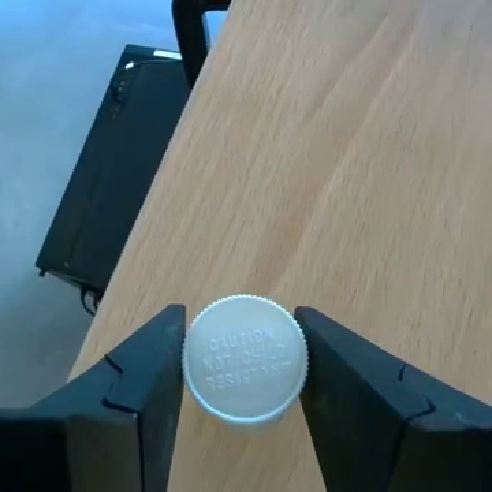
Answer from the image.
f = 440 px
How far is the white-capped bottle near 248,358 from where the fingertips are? It's 2.0 centimetres.
